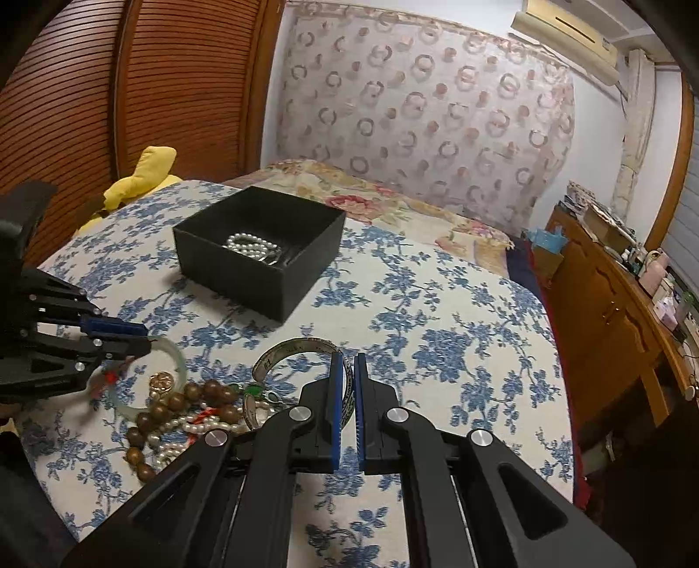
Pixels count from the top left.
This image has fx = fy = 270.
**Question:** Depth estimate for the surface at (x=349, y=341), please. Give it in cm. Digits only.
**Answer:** 22.0

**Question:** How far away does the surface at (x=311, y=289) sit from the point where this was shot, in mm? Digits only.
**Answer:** 261

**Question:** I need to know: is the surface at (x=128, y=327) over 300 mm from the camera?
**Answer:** no

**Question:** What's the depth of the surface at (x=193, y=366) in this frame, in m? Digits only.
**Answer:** 0.173

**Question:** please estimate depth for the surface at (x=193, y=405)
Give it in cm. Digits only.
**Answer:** 14.7

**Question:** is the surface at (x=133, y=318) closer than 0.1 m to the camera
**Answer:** no

